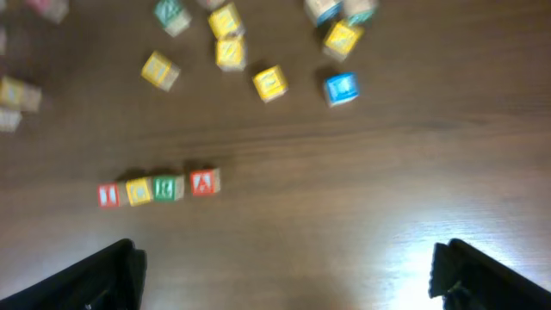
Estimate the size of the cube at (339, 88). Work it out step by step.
Real size ≈ 4.0 cm
Opposite edges: (325, 93), (357, 84)
Size in pixels = √((357 - 325)² + (93 - 84)²) = 33 px
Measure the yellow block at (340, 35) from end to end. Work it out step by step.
Real size ≈ 3.4 cm
Opposite edges: (331, 30), (355, 43)
Size in pixels = √((355 - 331)² + (43 - 30)²) = 27 px
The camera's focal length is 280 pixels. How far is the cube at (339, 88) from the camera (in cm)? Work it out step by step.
Depth = focal length · real size / size in pixels = 280 · 4.0 / 33 = 33.9 cm
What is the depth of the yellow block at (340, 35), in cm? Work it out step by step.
Depth = focal length · real size / size in pixels = 280 · 3.4 / 27 = 35.3 cm
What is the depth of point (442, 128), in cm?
36.9
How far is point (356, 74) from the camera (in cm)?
37.7
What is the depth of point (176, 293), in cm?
40.7
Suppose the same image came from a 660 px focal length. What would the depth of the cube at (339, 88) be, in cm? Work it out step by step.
Depth = focal length · real size / size in pixels = 660 · 4.0 / 33 = 80.0 cm
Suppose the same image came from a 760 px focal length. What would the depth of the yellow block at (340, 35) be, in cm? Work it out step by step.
Depth = focal length · real size / size in pixels = 760 · 3.4 / 27 = 95.7 cm
